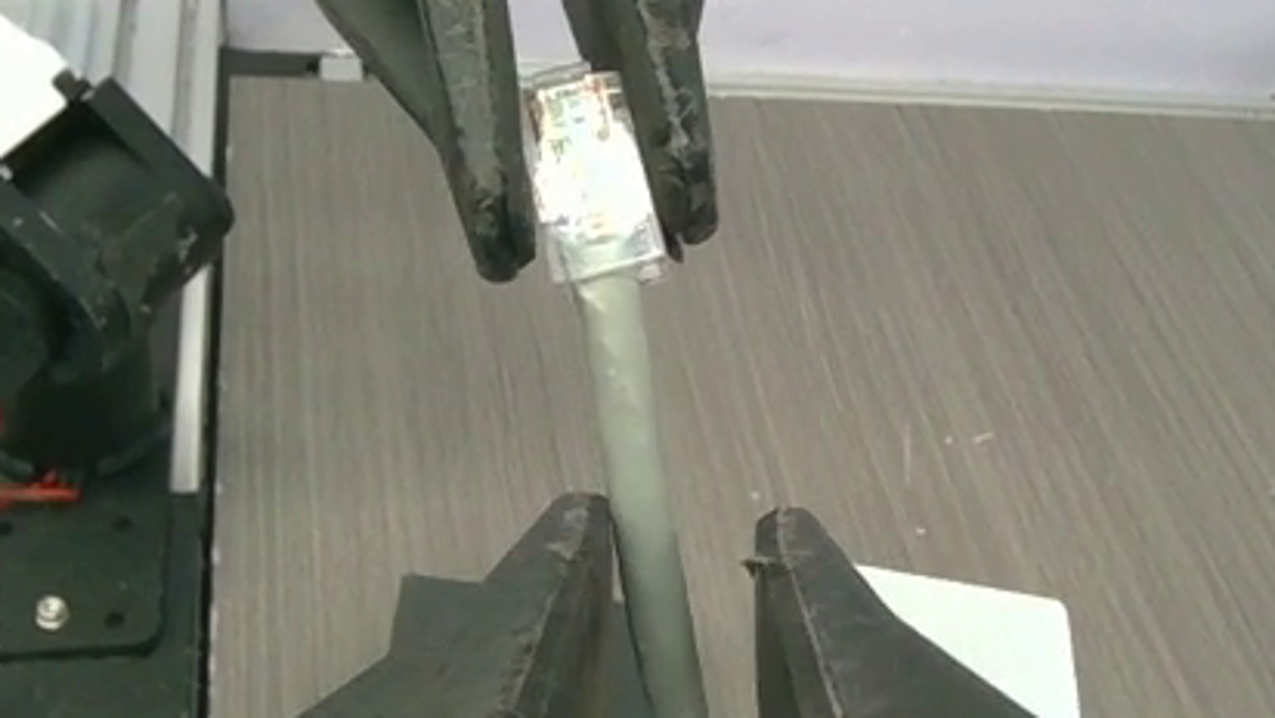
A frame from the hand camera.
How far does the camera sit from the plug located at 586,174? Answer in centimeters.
Approx. 13 cm
